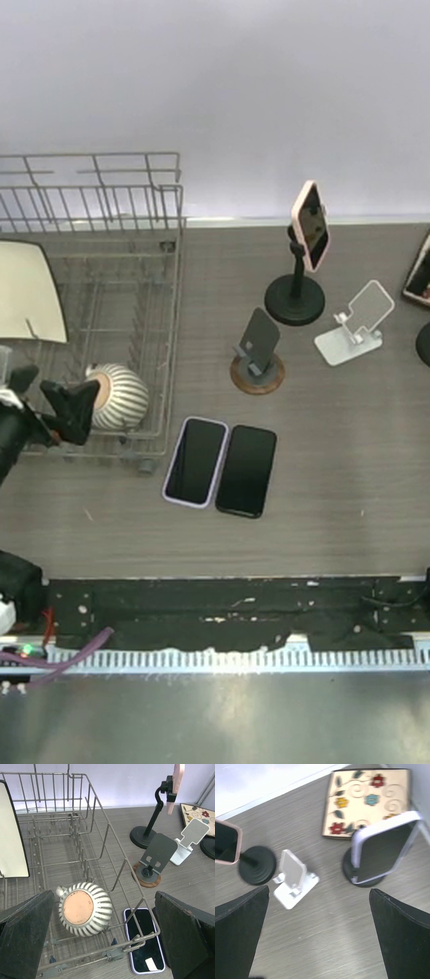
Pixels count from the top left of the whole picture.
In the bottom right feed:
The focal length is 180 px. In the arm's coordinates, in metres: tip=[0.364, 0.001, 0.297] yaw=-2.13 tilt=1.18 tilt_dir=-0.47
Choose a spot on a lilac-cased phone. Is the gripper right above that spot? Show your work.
Lilac-cased phone: pixel (383, 846)
Where the gripper would land: (344, 913)
Error right in the image ≈ 0.067 m
Error up in the image ≈ 0.064 m
Image right, in the arm's axes = (cos(yaw), sin(yaw)) = (cos(-2.13), sin(-2.13)) = (-0.531, -0.848)
Image up, in the arm's axes = (-sin(yaw), cos(yaw)) = (0.848, -0.531)
Move = error right × image right + error up × image up = 0.067 × (-0.531, -0.848) + 0.064 × (0.848, -0.531) = (0.019, -0.091) m
New position = tip + move = (0.364, 0.001) + (0.019, -0.091) = (0.383, -0.090) m
Distance to move = √(0.019² + (-0.091)²) = 0.093 m
Lined up (within 0.02 m)? 0.093 ≥ 0.02, so no
